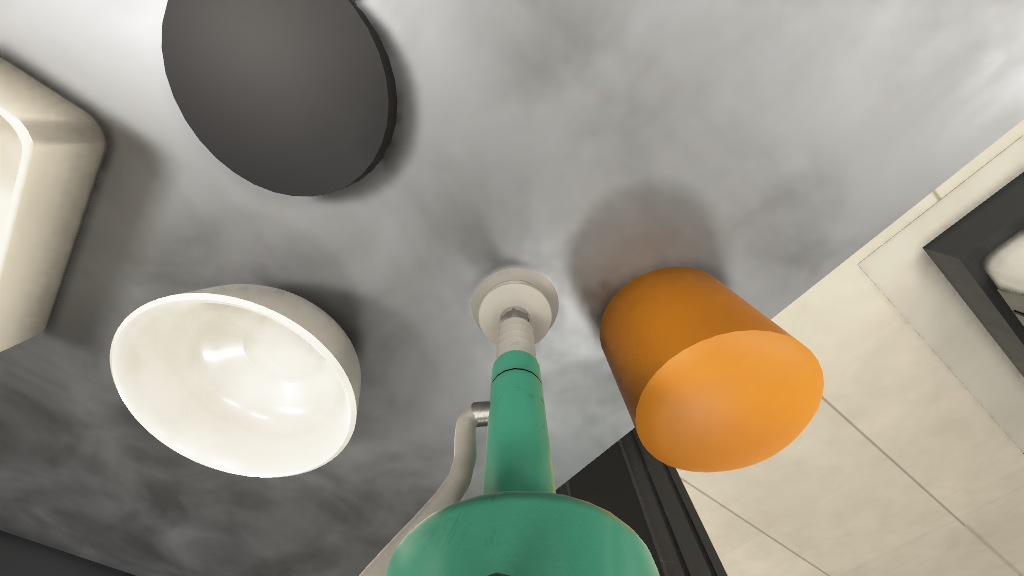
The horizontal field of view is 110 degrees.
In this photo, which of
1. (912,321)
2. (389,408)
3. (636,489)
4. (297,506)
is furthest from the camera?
(912,321)

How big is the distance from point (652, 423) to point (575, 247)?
0.272 feet

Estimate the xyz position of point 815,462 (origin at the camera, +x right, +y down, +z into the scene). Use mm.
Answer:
(1221, 702, 1455)

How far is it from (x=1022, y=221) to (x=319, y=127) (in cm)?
162.4

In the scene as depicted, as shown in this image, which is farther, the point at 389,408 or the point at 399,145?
the point at 389,408

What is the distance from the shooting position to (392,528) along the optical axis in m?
0.261

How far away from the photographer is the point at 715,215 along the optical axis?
0.168m

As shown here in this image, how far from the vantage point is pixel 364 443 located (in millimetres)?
226

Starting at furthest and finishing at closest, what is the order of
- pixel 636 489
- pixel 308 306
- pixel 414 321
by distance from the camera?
pixel 636 489 > pixel 414 321 > pixel 308 306

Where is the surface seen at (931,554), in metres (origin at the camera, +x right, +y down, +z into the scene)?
(2.002, 1.272, 1.726)

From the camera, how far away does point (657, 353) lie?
13.5 cm

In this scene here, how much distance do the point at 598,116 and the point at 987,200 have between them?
1566mm

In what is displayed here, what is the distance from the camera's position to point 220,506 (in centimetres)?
24.9

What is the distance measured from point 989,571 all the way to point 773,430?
3.114 meters

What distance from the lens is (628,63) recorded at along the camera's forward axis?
142 mm

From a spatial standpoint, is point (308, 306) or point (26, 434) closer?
point (308, 306)

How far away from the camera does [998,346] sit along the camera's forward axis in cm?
122.5

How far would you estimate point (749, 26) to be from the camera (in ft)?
0.451

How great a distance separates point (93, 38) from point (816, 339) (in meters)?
1.614

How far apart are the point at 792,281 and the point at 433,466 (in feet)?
0.762

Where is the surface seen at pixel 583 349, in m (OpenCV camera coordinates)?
(0.039, 0.034, 0.198)

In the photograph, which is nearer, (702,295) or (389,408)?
(702,295)

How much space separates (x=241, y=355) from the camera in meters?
0.188
